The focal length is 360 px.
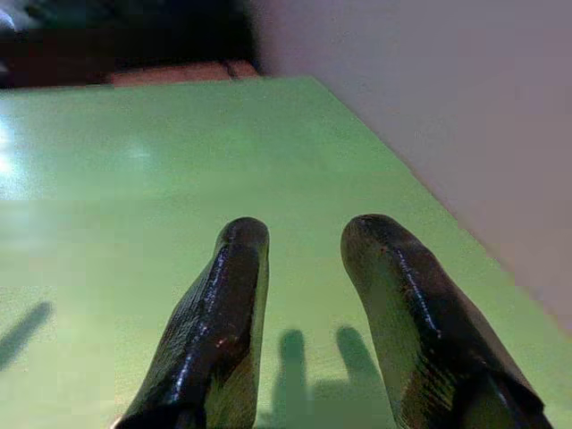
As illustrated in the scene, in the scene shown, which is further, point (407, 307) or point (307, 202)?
point (307, 202)

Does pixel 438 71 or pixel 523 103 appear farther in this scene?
pixel 438 71

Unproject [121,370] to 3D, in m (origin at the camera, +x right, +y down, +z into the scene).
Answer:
(-0.094, 0.090, 0.205)

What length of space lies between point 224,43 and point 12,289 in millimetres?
779

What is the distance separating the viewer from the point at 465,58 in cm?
29.1

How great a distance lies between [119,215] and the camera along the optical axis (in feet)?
0.999

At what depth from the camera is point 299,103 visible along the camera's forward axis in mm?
494

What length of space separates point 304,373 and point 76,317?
148 mm

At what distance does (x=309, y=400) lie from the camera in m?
0.197

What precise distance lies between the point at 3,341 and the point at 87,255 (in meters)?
0.073

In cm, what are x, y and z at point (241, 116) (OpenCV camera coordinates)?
(-5.7, -12.2, 45.7)

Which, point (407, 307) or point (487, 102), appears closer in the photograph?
point (407, 307)

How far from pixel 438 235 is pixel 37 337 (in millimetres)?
295

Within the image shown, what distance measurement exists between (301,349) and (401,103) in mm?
283

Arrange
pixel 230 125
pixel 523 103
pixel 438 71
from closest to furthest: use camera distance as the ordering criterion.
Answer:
1. pixel 523 103
2. pixel 438 71
3. pixel 230 125

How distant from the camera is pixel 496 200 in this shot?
0.287m

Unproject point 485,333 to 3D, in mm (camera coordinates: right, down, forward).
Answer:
(34, 20, 61)

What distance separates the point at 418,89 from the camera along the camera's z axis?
13.94 inches

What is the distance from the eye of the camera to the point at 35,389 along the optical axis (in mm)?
196

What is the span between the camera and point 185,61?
87.1 centimetres

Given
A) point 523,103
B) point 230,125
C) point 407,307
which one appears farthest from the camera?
point 230,125

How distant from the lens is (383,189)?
34.8 centimetres

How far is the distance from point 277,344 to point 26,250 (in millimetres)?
203
